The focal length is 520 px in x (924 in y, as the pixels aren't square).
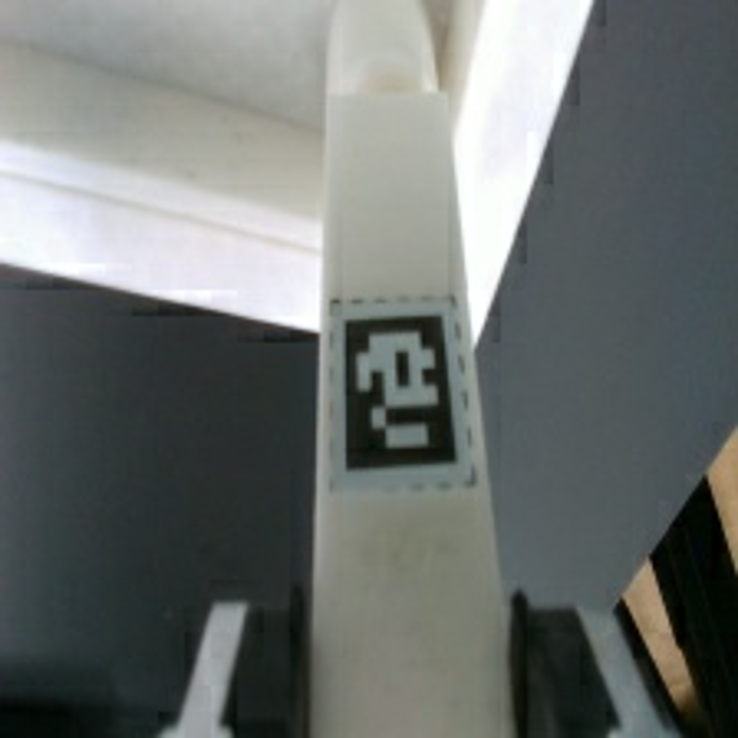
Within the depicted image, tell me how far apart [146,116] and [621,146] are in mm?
159

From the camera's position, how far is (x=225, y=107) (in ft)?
0.551

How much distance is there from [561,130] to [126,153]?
141 millimetres

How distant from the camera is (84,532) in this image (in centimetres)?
27.7

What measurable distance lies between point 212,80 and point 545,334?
0.482 feet

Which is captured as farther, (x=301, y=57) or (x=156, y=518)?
(x=156, y=518)

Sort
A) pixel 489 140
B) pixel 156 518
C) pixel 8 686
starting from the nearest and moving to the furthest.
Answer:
pixel 489 140 → pixel 156 518 → pixel 8 686

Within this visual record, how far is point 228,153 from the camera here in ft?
0.524

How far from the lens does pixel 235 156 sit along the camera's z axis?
16.0cm

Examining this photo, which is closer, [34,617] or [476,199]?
[476,199]

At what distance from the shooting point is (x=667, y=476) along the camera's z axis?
11.01 inches

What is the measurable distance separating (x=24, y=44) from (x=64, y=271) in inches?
1.56

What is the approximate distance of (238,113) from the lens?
16.8 cm

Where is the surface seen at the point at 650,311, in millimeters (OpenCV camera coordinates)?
(119, -13, 224)

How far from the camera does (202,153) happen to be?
0.157 metres

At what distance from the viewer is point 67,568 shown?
0.956 feet

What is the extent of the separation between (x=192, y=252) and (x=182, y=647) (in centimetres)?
23.0

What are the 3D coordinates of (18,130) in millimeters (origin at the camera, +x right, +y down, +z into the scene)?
(-98, -36, 143)

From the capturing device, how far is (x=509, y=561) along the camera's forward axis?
31.3cm

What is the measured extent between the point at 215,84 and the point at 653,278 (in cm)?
17.6

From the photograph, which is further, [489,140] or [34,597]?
[34,597]

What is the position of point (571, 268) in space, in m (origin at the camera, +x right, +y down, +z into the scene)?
(0.080, -0.022, 0.211)

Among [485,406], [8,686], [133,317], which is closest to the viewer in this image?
[133,317]
